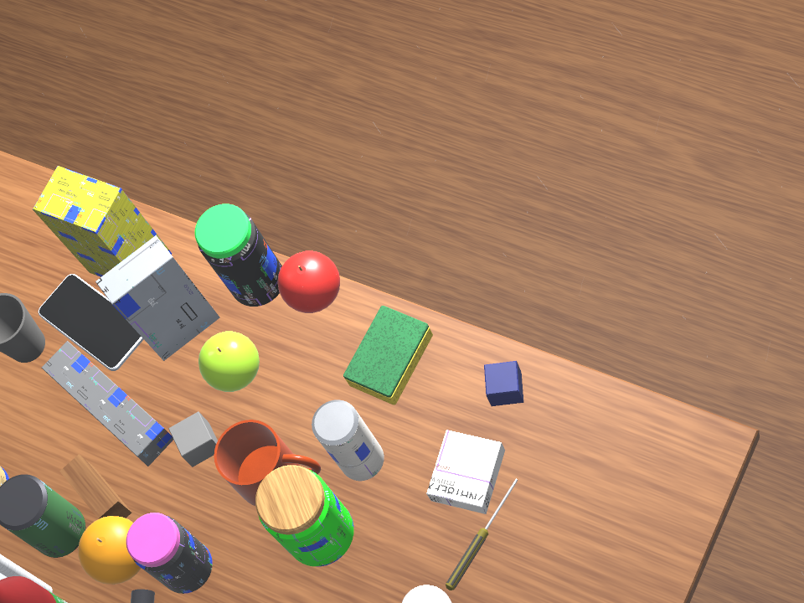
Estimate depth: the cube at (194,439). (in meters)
2.0
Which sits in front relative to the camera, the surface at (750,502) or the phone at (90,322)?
phone at (90,322)
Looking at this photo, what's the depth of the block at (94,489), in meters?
2.0
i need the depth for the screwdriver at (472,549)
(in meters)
1.9
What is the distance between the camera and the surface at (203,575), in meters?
1.9
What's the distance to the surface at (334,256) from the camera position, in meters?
3.1
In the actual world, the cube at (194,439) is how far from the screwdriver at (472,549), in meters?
0.4
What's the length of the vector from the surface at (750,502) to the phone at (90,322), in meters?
1.2
